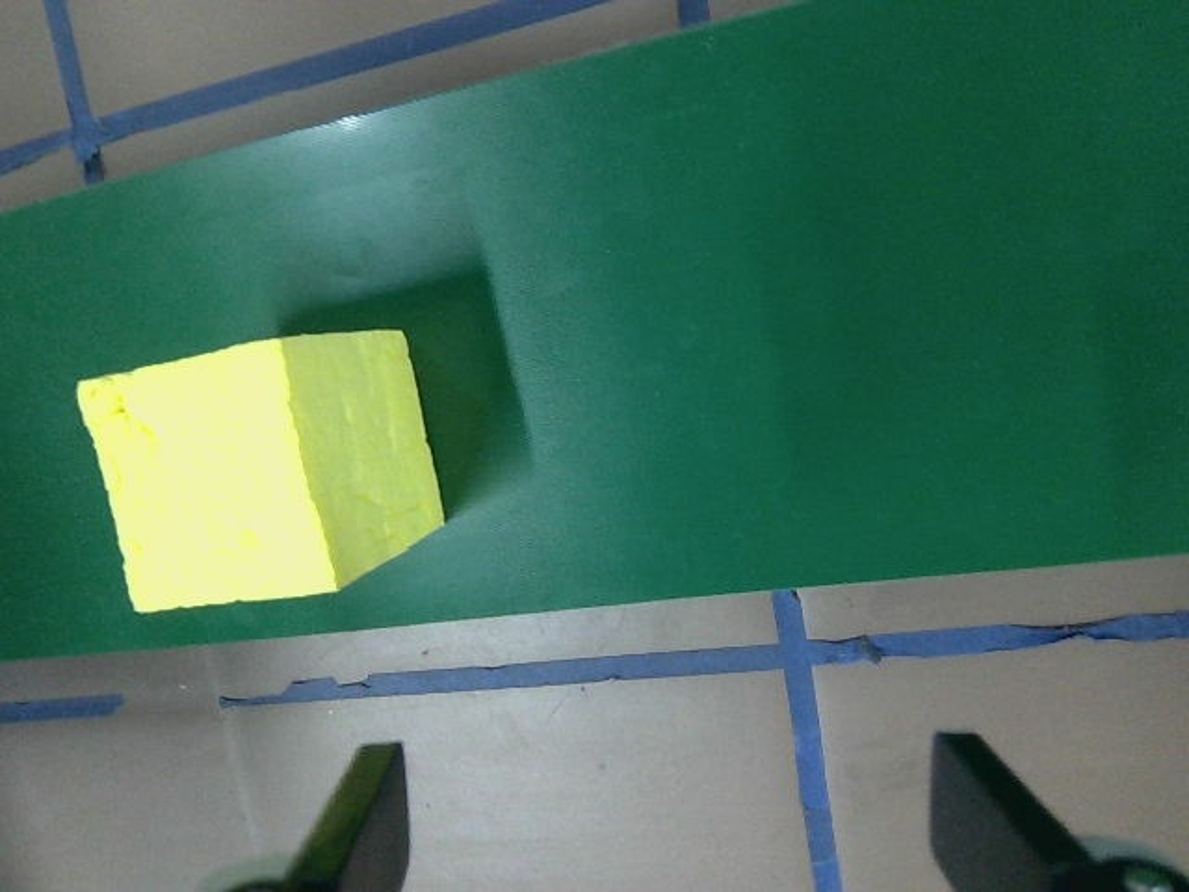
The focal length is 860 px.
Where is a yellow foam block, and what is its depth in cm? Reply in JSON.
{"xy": [266, 465], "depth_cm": 20.0}
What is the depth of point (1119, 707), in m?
0.296
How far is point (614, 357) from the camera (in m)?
0.243
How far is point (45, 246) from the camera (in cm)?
27.8
